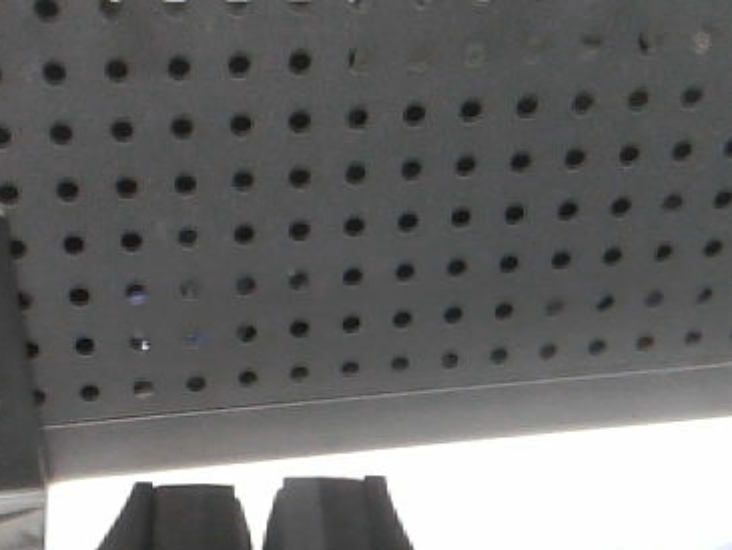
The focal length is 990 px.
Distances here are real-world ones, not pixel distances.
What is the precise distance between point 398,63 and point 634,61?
0.07 metres

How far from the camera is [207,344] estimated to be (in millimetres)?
291

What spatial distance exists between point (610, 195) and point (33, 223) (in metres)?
0.17

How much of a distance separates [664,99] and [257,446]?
0.518ft

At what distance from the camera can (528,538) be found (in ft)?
1.01

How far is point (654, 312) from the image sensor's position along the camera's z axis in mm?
323

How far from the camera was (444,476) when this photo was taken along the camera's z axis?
0.32 meters

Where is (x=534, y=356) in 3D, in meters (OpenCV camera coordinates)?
(0.053, 0.026, 0.319)

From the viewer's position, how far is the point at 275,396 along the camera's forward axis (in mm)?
303

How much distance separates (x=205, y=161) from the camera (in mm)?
268

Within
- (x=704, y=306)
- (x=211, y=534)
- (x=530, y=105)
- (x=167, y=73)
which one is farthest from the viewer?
(x=704, y=306)

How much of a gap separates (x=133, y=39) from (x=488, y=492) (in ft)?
0.56

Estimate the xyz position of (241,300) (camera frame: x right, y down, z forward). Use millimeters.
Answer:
(-36, 7, 287)

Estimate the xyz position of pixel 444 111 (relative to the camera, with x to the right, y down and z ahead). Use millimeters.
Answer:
(21, -45, 278)

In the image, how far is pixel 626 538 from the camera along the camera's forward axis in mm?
319

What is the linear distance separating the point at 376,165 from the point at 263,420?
8.8 cm

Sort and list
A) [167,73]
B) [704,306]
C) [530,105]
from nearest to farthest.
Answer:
[167,73]
[530,105]
[704,306]

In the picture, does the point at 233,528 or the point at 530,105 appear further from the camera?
the point at 530,105

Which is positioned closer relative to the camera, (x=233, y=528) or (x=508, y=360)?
(x=233, y=528)

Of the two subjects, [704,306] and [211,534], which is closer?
[211,534]

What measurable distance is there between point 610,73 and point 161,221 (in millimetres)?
132

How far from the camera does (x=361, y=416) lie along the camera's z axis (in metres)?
0.31

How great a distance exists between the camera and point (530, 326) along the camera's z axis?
0.31m
